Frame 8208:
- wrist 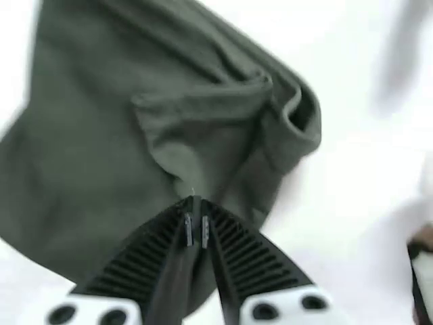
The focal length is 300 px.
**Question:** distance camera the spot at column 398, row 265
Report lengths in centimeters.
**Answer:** around 19.2 cm

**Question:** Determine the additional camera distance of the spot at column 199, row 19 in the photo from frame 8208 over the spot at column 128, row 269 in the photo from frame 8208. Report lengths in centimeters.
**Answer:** around 6.1 cm

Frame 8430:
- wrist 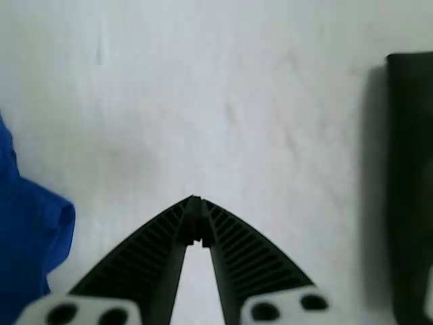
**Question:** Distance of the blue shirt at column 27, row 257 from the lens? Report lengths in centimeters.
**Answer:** around 17.2 cm

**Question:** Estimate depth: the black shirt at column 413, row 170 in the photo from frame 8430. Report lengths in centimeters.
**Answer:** around 15.6 cm

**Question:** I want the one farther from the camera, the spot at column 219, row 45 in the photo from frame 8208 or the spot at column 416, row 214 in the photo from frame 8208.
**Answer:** the spot at column 416, row 214 in the photo from frame 8208

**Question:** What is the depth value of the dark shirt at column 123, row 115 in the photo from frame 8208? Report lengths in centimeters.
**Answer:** around 16.7 cm

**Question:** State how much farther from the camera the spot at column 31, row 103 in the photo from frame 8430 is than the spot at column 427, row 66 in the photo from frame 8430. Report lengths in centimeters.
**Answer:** around 2.5 cm

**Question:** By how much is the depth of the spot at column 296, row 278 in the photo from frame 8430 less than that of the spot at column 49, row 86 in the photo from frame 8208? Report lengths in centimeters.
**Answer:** 7.9 cm

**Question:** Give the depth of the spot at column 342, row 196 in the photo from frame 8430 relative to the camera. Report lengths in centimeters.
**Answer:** around 17.4 cm

